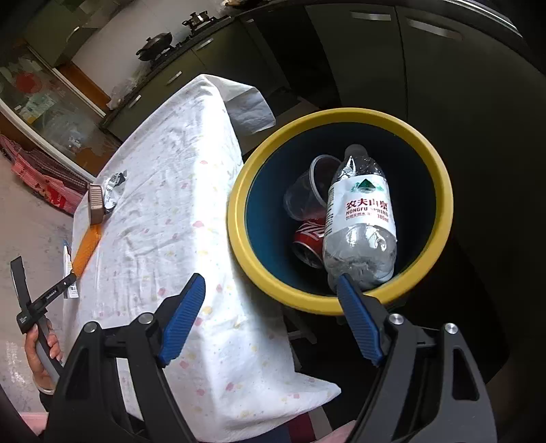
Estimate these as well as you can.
Estimate the camera's range to the spot at pixel column 307, row 96. Give it in centimeters.
113.1
how about the spot at pixel column 180, row 77, is it farther than 200 cm from the camera
no
Where along the depth axis is the spot at pixel column 220, row 208, counting from the camera, in centimeters?
22.0
Which of the spot at pixel column 425, row 187 and the spot at pixel column 301, row 73 is at the greater distance from the camera?
spot at pixel column 301, row 73
What is the distance between the camera and the spot at pixel column 334, row 183, in centimeters?
20.6
If I drew a straight line from the spot at pixel column 220, row 208 to the spot at pixel column 334, row 183, how long would it be, in centimeters?
12.2
